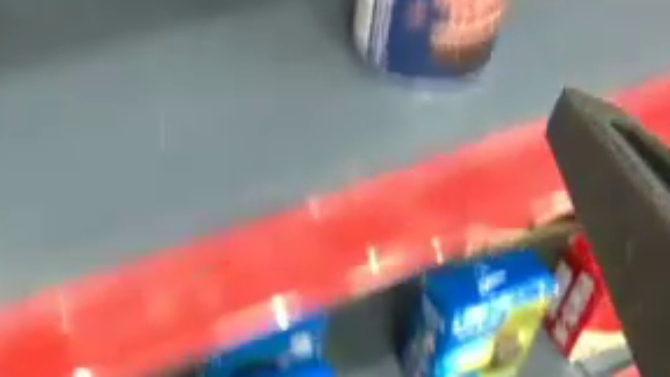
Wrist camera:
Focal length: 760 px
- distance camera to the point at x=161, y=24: 0.372 m
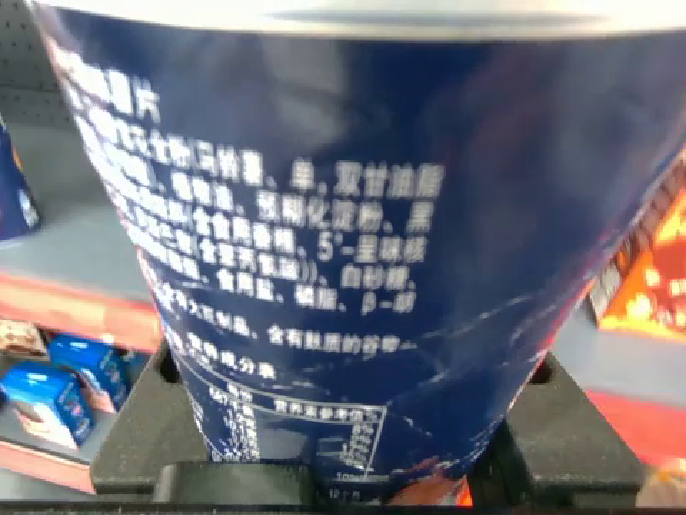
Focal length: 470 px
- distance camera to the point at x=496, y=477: 0.079 m
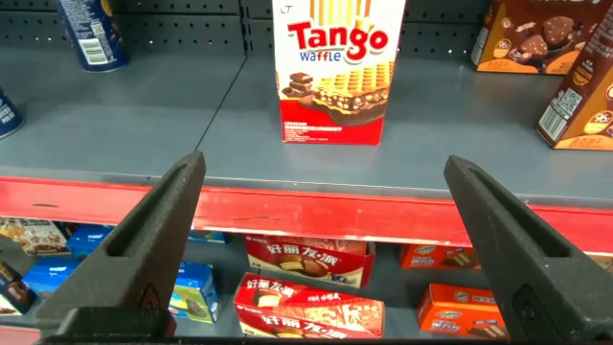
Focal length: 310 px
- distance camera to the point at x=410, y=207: 0.258 m
